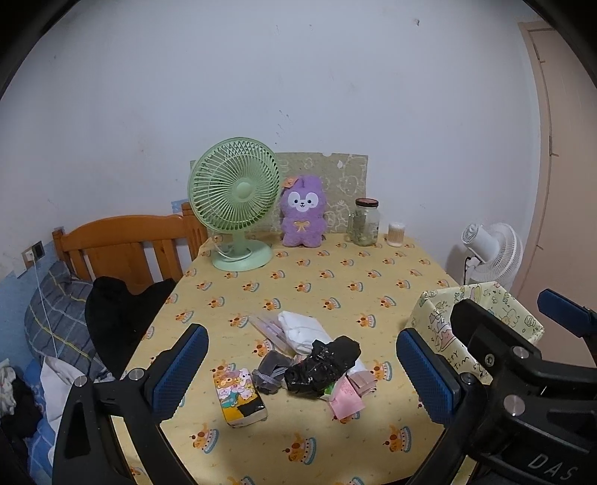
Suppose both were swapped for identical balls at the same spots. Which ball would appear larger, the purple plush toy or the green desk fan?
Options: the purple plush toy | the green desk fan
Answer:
the green desk fan
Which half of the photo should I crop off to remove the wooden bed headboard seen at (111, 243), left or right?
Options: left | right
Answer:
left
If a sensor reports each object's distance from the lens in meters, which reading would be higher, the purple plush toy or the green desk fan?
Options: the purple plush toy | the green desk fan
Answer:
the purple plush toy
